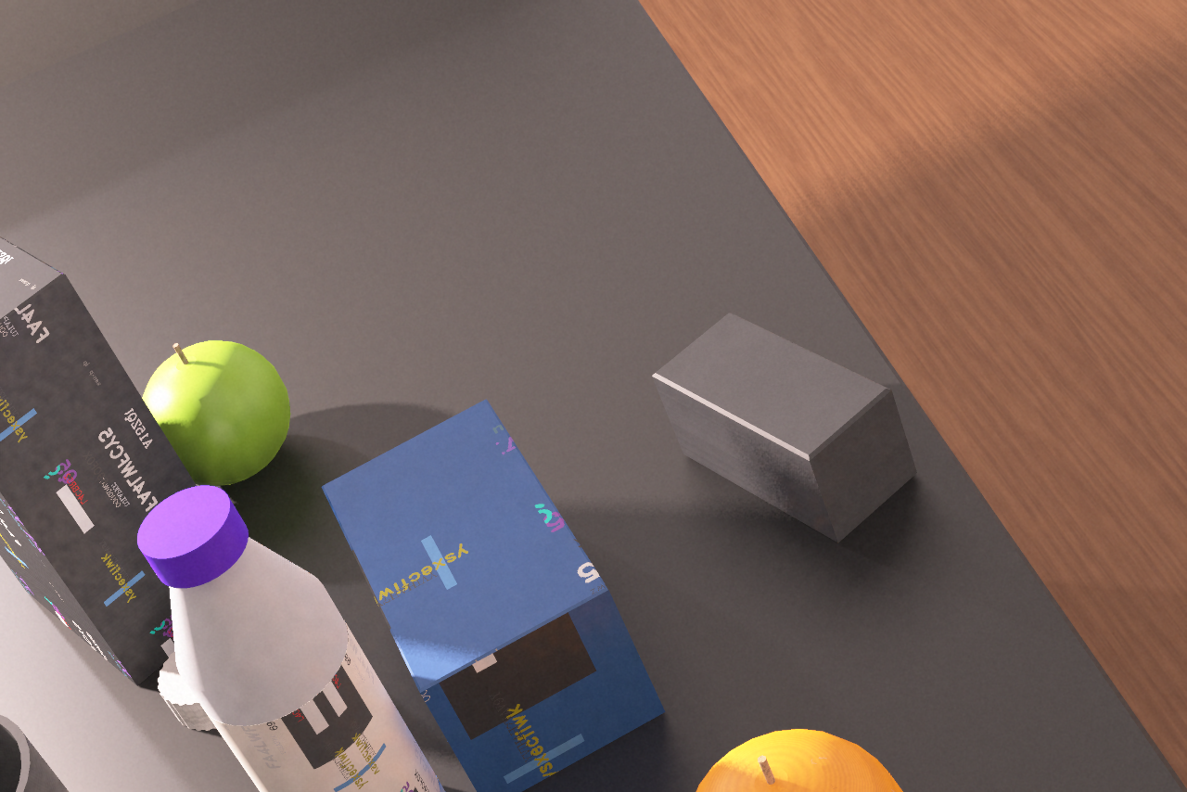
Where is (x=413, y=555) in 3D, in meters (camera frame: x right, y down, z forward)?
(-0.063, 0.056, 0.700)

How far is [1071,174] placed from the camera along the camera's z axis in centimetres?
198.9

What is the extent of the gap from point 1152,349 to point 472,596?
1220 mm

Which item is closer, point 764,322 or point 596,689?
point 596,689

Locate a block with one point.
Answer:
(786, 425)

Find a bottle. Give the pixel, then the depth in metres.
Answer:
[274,658], 0.606 metres

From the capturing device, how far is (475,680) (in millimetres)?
655

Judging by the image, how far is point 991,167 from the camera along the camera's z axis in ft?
6.694

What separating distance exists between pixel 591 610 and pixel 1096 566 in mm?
1028

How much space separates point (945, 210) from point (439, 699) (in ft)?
4.741

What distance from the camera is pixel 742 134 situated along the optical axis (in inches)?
87.93

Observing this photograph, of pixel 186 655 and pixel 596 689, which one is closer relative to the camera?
pixel 186 655

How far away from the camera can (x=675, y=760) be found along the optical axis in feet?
2.225

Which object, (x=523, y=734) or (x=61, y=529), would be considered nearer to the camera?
(x=523, y=734)

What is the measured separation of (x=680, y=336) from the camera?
2.793 ft

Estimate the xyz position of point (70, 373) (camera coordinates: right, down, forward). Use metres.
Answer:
(-0.190, -0.008, 0.732)

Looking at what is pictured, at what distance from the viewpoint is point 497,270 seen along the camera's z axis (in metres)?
0.933

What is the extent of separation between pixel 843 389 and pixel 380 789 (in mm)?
217

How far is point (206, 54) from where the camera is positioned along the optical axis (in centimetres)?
120.5
